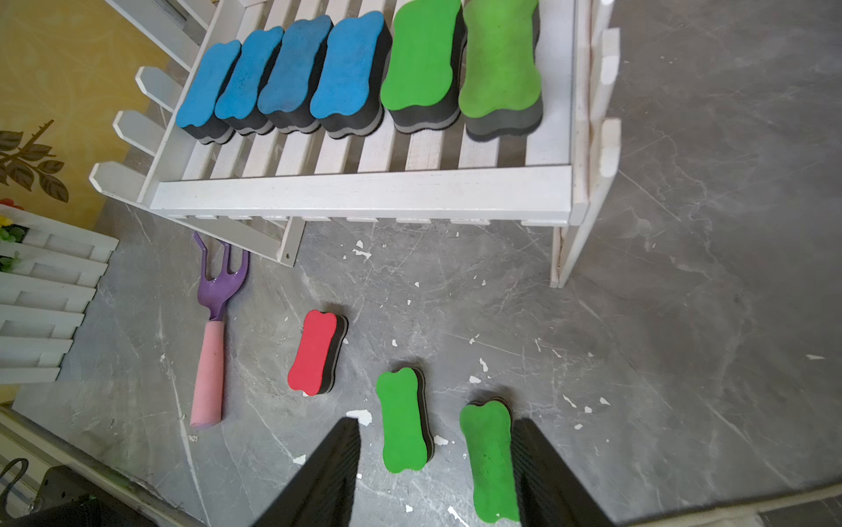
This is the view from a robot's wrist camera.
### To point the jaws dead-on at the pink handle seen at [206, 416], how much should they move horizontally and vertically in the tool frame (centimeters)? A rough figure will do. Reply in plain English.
Aligning the claw with the pink handle seen at [206, 416] in the gripper's frame takes 23 cm left and 17 cm down.

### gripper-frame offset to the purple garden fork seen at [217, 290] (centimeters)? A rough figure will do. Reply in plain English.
The hand-frame displacement from the fingertips to the purple garden fork seen at [217, 290] is 26 cm left, 10 cm down and 24 cm forward.

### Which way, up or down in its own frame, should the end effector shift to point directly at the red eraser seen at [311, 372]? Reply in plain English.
For pointing at the red eraser seen at [311, 372], the required vertical shift in the gripper frame is down.

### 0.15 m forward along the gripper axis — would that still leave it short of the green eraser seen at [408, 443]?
No

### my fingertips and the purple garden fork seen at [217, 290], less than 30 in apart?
Yes

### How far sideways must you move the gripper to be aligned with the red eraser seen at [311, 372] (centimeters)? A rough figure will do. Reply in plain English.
Measured sideways from the fingers, the position of the red eraser seen at [311, 372] is 11 cm left.

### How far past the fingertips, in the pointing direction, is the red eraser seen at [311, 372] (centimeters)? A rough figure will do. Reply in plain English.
The along-axis distance from the fingertips to the red eraser seen at [311, 372] works out to 14 cm.

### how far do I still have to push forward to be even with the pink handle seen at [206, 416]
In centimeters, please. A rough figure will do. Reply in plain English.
To be level with the pink handle seen at [206, 416], the gripper must still advance 14 cm.

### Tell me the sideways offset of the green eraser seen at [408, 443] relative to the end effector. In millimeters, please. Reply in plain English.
The lateral shift required before the jaws line up with the green eraser seen at [408, 443] is 18 mm left.

